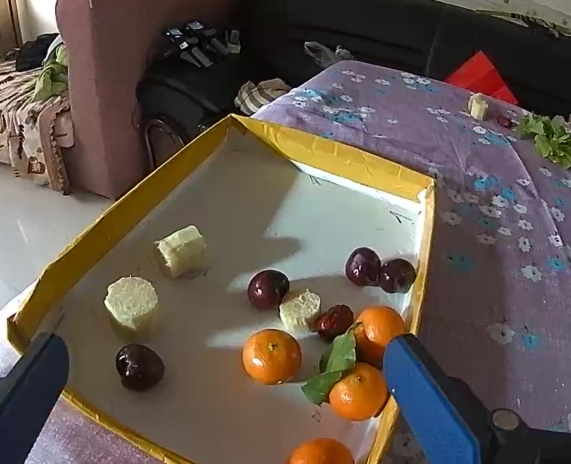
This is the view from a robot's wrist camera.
Query: In this picture, how far from the camera is the point at (409, 123) in cm? Tell me briefly.
Result: The depth at the point at (409, 123) is 55.2 cm.
Query: Is the point at (455, 355) less than 20 cm out from the lens?
Result: No
Query: How far does the point at (361, 230) lie from the point of view of this shot in cm? Answer in a sentence.
Result: From where the picture was taken, the point at (361, 230) is about 34.9 cm away.
